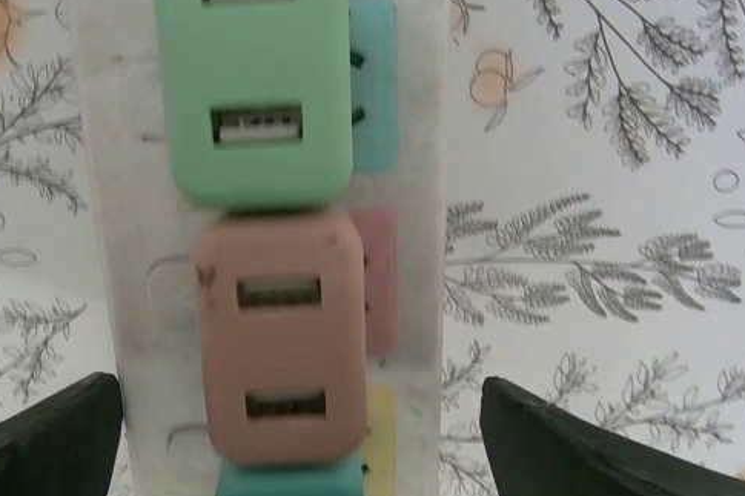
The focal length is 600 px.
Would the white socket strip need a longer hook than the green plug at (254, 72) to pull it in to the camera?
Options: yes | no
yes
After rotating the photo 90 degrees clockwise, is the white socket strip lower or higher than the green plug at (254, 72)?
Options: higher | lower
higher
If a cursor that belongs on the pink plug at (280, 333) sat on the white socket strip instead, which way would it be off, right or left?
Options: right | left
left
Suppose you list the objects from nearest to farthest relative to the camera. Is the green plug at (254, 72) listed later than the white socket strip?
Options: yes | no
no
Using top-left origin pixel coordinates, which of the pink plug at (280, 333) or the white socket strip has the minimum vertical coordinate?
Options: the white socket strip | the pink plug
the white socket strip
